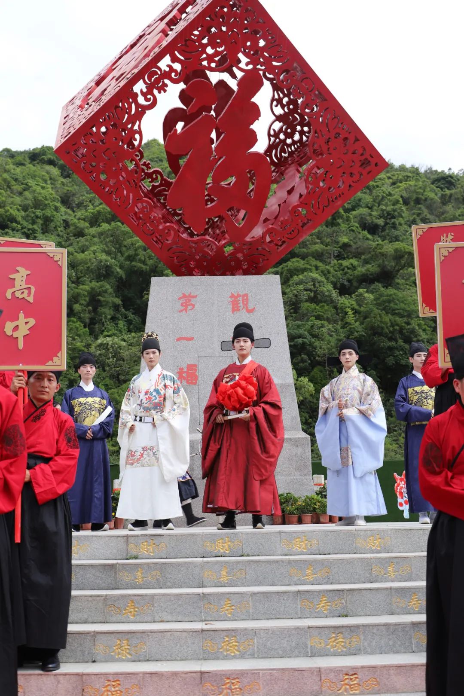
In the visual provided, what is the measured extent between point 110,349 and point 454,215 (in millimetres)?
15292

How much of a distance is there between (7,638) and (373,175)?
230 inches

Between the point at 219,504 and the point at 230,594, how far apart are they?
102 centimetres

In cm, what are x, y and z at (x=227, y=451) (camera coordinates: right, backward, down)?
(-3, -541, 78)

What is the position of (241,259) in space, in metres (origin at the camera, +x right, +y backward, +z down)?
(0.10, -7.53, -0.93)

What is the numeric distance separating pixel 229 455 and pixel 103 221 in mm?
22850

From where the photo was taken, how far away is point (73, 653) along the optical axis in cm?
396

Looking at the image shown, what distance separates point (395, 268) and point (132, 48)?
64.4 feet

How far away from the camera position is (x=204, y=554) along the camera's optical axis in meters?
4.89

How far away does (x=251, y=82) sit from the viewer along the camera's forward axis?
23.2ft

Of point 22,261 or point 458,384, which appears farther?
point 22,261

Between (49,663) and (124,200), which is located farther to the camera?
(124,200)

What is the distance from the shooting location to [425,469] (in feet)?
10.2

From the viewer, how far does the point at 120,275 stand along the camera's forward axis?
79.5 ft

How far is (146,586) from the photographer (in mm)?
4570

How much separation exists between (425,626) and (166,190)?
5135mm

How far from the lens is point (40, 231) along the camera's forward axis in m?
25.4

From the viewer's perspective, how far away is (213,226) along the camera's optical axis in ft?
25.4

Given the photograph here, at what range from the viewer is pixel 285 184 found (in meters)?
7.80

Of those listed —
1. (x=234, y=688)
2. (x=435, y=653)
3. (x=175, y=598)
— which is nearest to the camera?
(x=435, y=653)

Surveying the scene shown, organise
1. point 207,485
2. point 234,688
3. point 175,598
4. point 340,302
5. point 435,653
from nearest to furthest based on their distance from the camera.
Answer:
point 435,653 < point 234,688 < point 175,598 < point 207,485 < point 340,302

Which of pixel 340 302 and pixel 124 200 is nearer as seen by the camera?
pixel 124 200

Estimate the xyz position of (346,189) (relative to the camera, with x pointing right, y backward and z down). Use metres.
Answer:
(1.21, -7.55, -1.67)
